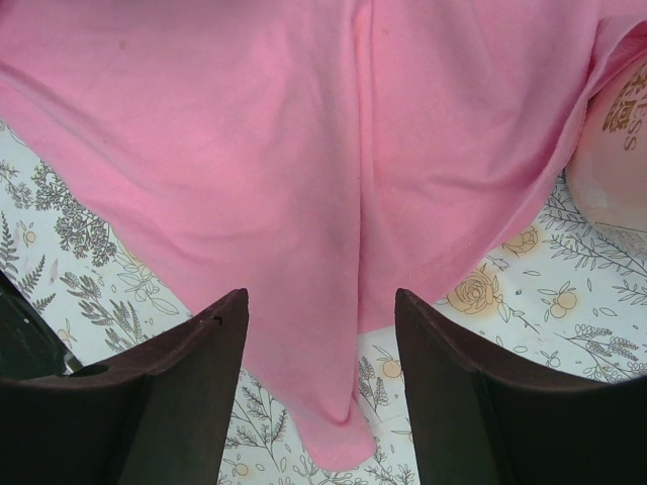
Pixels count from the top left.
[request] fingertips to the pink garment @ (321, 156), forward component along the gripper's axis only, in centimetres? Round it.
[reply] 10 cm
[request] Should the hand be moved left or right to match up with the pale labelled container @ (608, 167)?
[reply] Right
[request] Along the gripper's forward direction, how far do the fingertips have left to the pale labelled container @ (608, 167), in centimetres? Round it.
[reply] 5 cm
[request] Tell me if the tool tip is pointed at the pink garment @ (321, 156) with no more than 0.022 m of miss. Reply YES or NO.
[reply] YES
